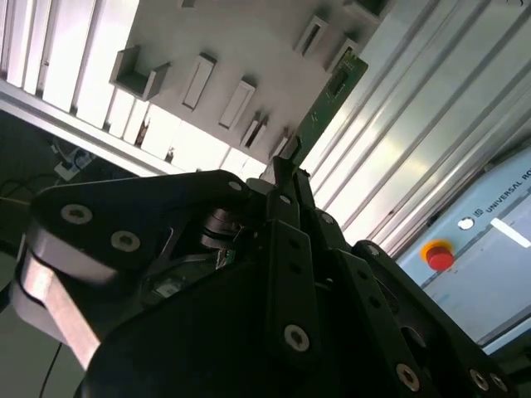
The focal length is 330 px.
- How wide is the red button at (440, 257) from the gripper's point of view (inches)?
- approx. 1.1 inches
